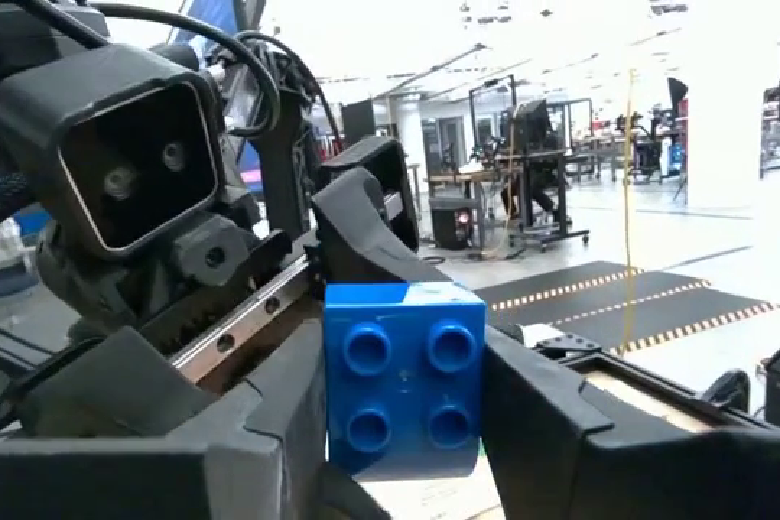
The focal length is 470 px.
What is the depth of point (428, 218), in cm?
524.1
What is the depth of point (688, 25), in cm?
456.8
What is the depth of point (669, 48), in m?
4.963
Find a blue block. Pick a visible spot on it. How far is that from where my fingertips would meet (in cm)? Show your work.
Where the fingertips would meet: pixel (403, 342), depth ≈ 10.9 cm
Blue block: pixel (402, 327), depth ≈ 9.2 cm
Ahead = object depth − fingertip depth = 9.2 − 10.9 = -1.7 cm
Right of the fingertips ≈ -0.2 cm
Down from the fingertips ≈ -0.6 cm
Distance = √(ahead² + right² + down²) = √((-1.7)² + (-0.2)² + (-0.6)²) = 1.8 cm
